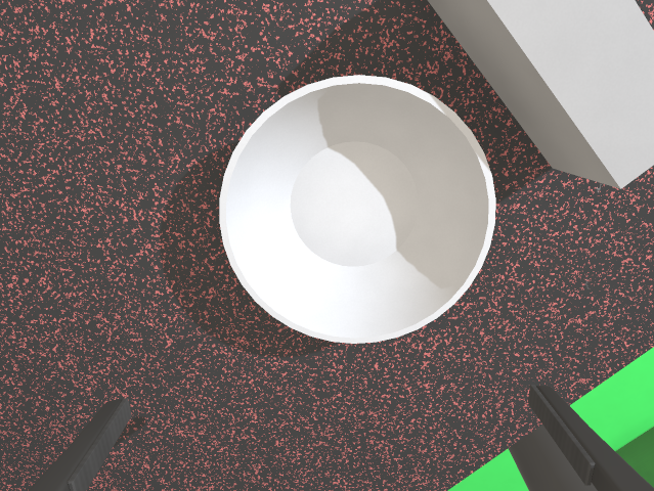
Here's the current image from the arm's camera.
Question: How far from the camera would you say the block at (568, 78) is, in cm? Just the number.
Answer: 15.1

Question: How far from the camera would you say the bowl at (357, 209) is, in cm? Just the number.
Answer: 21.9

Question: How far from the camera would you say the surface at (98, 260) is, in cm? Just the number.
Answer: 23.6

Question: How far from the camera would you say the surface at (105, 74) is, in cm? Just the number.
Answer: 20.6

